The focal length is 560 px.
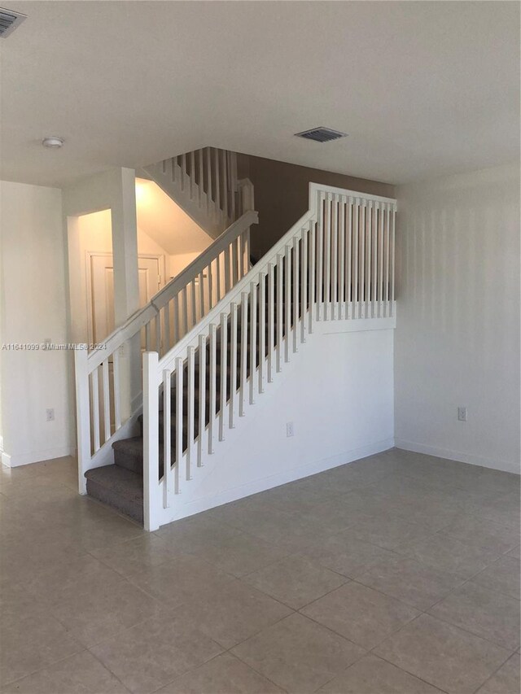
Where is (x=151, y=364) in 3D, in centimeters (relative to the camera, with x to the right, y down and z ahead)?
(-68, 11, 352)

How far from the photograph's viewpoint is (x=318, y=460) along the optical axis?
15.7ft

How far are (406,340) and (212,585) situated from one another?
328 cm

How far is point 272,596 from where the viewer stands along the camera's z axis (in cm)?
277

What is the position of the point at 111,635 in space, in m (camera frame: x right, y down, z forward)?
(-0.66, 1.27, 2.46)

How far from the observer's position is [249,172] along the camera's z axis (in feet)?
23.3

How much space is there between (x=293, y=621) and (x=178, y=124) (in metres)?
2.82

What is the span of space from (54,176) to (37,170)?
23 centimetres

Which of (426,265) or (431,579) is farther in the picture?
(426,265)

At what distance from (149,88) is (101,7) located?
764mm

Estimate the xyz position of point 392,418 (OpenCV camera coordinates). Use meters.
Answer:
(1.31, 0.71, 5.54)

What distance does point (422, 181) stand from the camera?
5.14 metres

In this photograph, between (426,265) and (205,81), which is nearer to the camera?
(205,81)

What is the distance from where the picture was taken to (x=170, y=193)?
195 inches

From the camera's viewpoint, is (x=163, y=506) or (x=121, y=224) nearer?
(x=163, y=506)

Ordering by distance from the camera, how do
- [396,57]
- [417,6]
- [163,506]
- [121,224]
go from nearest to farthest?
[417,6], [396,57], [163,506], [121,224]

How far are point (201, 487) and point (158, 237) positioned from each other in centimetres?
333

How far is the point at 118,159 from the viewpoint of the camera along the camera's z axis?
4246mm

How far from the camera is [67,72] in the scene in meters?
2.63

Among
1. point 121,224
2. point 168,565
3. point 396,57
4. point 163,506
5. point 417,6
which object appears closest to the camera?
point 417,6

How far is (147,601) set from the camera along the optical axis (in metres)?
2.73

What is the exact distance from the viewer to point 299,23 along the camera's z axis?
2.17 m

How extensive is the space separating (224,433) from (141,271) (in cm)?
297
